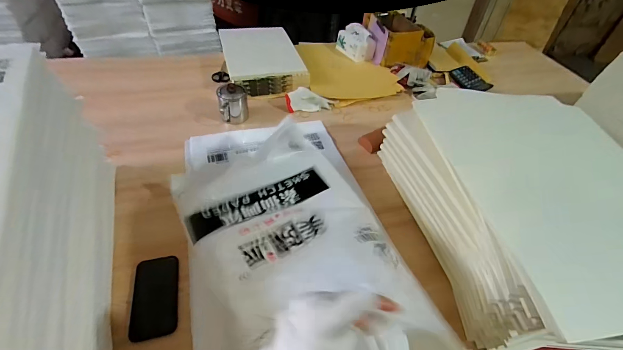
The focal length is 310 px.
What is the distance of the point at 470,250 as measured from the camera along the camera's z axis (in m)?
0.559

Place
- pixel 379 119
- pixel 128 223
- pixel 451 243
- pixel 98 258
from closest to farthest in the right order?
1. pixel 98 258
2. pixel 451 243
3. pixel 128 223
4. pixel 379 119

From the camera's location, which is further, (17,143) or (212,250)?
(212,250)

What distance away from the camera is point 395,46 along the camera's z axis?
117.1cm

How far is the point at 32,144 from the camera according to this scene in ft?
1.360

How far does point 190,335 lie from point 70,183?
1.083 feet

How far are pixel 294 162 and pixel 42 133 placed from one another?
1.380 ft

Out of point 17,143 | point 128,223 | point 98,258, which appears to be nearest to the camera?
point 17,143

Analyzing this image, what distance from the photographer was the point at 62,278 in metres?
0.413

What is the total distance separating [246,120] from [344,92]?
0.381 m

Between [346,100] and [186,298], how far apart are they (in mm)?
771

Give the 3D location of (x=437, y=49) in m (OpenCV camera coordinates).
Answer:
(0.543, -0.539, 1.332)

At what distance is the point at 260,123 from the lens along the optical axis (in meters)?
1.008

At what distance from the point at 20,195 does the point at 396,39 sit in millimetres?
1155

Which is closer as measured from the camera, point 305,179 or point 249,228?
point 249,228

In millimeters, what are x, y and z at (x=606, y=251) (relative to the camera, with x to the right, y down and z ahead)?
(536, 138, 563)

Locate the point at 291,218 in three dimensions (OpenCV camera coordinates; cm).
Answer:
(-3.6, 7.7, 55.0)

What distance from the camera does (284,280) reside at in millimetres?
432

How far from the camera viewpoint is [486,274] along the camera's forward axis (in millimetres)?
508

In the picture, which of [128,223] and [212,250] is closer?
[212,250]

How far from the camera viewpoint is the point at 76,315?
16.14 inches

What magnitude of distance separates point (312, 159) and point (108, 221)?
1.440 feet

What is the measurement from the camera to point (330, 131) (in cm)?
97.5
